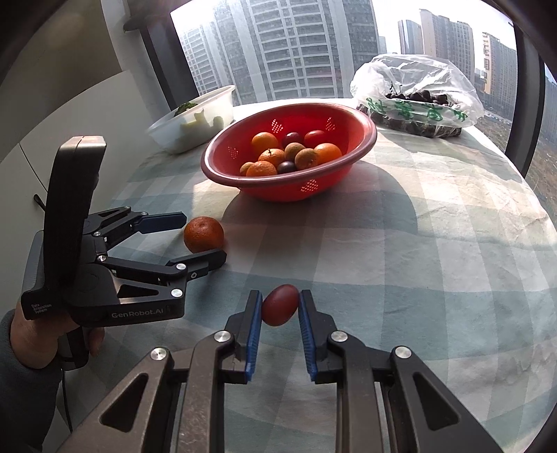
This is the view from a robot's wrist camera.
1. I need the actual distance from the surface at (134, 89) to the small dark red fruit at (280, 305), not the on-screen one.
698 mm
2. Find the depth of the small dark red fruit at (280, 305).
116 mm
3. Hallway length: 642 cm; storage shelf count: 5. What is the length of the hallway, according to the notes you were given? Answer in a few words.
642 cm
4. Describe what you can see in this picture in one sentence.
A table with a checked, pale covering holds a red bowl of round fruit, a white container and a plastic-covered container of dark fruit, while a hand holds a black gripper with an orange fruit at the left and black gripper fingers reach around a small reddish fruit in front, with tall buildings outside the window.
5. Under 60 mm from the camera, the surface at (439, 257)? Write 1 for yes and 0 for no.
0
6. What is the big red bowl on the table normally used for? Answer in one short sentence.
It is normally used for holding or serving food.
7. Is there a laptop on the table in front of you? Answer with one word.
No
